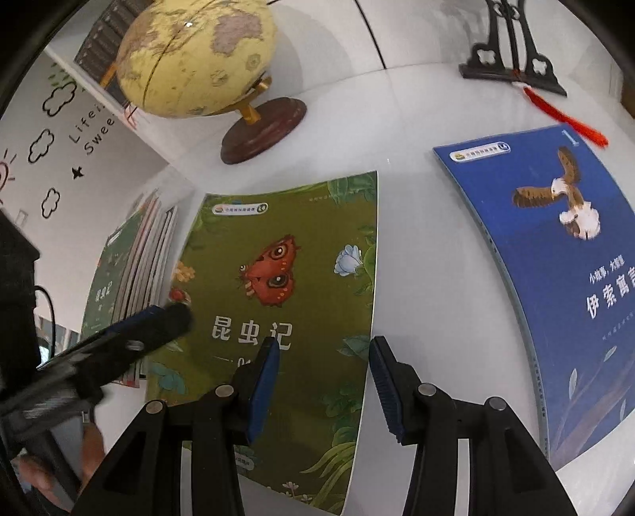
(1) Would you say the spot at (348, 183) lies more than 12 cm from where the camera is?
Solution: yes
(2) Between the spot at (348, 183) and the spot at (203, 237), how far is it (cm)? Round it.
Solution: Straight line: 15 cm.
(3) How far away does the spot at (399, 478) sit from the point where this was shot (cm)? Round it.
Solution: I'd say 9 cm.
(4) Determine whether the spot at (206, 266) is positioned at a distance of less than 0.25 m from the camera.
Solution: yes
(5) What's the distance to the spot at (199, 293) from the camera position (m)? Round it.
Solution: Somewhere near 0.19 m.
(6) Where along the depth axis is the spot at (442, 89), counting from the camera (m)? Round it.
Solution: About 0.19 m.
